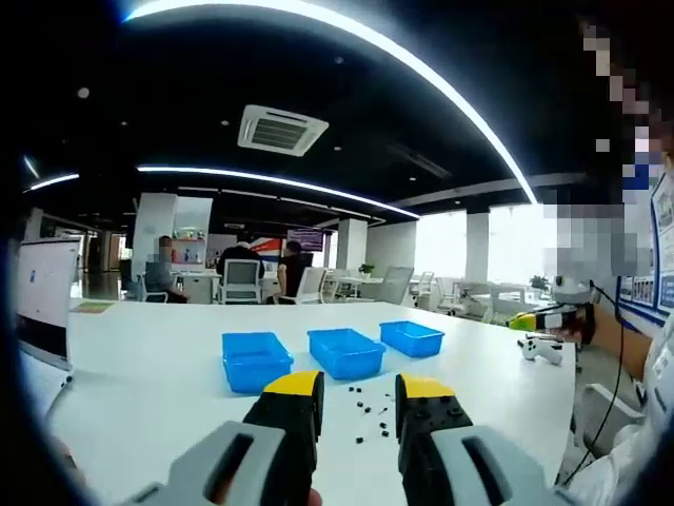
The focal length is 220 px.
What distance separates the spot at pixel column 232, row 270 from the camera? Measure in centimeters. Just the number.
236.1
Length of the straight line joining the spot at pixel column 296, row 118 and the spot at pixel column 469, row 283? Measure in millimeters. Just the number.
4189
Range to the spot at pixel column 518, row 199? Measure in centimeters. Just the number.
339.3
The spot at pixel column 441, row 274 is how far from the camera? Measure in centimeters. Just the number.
466.8
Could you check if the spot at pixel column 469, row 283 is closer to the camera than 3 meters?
No
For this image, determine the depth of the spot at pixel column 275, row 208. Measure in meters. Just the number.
5.077
